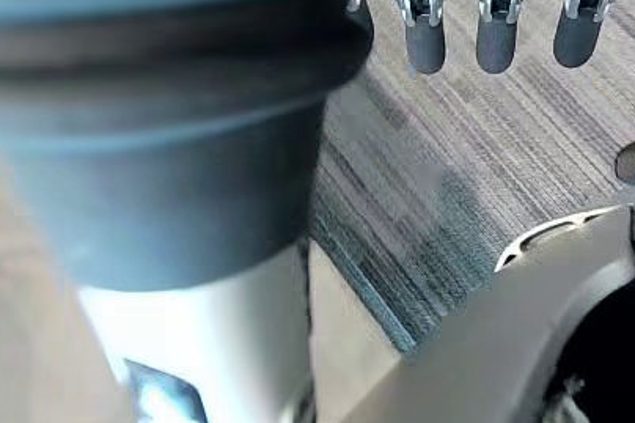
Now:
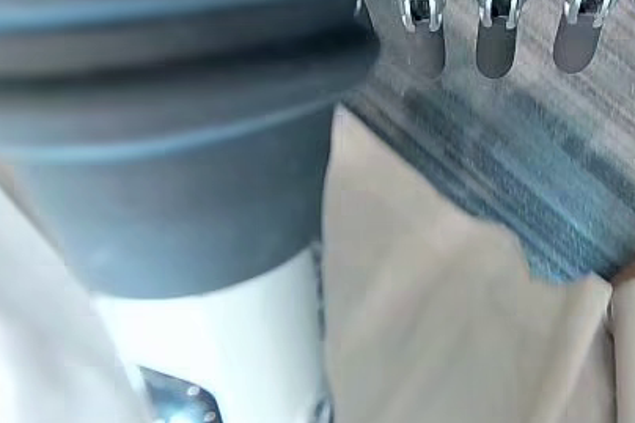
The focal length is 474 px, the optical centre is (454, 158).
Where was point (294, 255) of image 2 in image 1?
on the gripper
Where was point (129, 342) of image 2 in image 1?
on the gripper
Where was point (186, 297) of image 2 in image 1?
on the gripper
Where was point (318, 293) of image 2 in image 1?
on the gripper
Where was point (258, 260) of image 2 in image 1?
on the gripper
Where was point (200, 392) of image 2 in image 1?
on the gripper
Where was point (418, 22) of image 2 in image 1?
on the gripper
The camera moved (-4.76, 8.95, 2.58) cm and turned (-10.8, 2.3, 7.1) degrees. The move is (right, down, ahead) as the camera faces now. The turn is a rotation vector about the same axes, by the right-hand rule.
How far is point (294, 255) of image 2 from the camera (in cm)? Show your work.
In image 1: it moves with the camera, so can't triangulate
Depth by eye ≈ 6.6 cm
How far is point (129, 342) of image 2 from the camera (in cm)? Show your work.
In image 1: it moves with the camera, so can't triangulate
Depth by eye ≈ 6.3 cm
